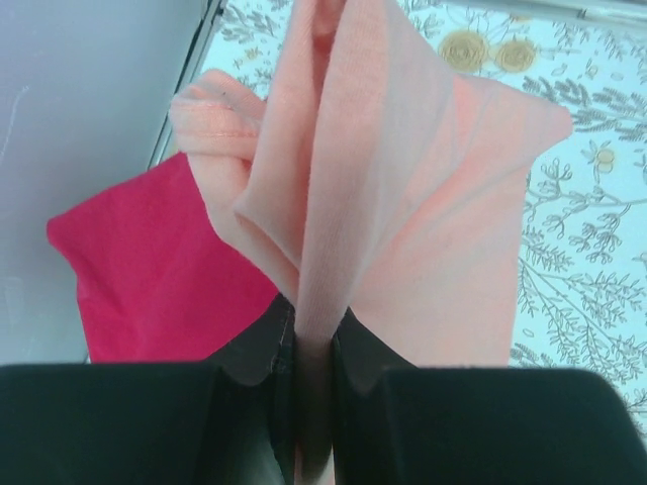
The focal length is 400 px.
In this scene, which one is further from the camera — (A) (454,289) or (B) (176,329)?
(B) (176,329)

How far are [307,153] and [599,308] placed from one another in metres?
0.28

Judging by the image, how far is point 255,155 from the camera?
11.7cm

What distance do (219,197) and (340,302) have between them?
0.165 ft

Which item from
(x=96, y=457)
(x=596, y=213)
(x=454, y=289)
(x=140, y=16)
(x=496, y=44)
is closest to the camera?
(x=96, y=457)

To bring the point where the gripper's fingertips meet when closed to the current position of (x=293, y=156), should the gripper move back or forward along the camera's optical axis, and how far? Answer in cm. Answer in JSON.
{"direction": "back", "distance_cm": 3.7}

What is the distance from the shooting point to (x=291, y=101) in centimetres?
11.1

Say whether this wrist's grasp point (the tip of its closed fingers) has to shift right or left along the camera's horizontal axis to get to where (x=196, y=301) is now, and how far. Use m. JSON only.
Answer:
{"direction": "left", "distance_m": 0.092}

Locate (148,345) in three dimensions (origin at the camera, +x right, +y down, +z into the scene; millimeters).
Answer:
(-136, 80, 321)

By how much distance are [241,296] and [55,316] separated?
22.3 cm

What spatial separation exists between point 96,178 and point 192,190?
12.7cm

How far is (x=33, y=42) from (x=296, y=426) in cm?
34.6

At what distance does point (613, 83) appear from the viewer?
0.29m

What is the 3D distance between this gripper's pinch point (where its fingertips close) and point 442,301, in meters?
0.07

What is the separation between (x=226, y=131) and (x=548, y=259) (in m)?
0.27

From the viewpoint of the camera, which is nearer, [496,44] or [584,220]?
[584,220]

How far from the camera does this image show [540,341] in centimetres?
29.0

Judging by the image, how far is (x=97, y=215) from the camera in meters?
0.33

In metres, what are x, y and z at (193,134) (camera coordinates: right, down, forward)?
(-0.034, -0.031, 0.112)

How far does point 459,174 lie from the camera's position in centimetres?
16.6

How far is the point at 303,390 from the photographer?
0.10 meters

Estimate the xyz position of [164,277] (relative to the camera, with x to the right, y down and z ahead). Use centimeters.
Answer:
(-12.1, 2.5, 31.7)

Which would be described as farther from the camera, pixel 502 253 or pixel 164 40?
pixel 164 40

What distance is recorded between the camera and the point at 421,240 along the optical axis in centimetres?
16.6

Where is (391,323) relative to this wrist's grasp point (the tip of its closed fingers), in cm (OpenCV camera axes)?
(3.4, 1.6, 2.3)

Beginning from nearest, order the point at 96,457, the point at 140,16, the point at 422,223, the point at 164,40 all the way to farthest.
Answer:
the point at 96,457, the point at 422,223, the point at 140,16, the point at 164,40

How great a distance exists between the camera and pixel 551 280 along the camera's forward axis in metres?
0.29
